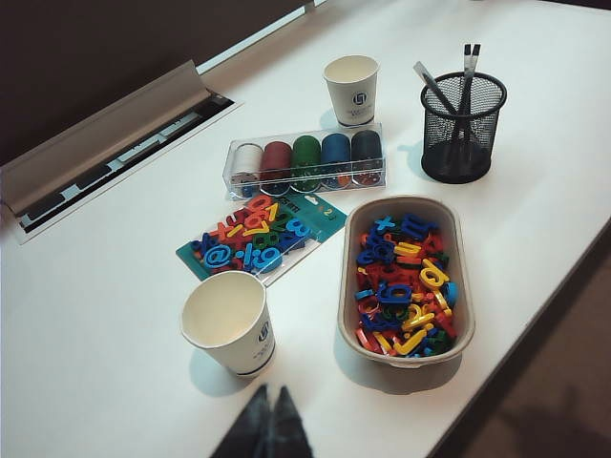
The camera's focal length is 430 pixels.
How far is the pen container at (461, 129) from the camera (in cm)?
49.7
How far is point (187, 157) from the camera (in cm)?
66.0
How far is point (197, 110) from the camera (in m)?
0.749
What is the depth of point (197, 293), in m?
0.382
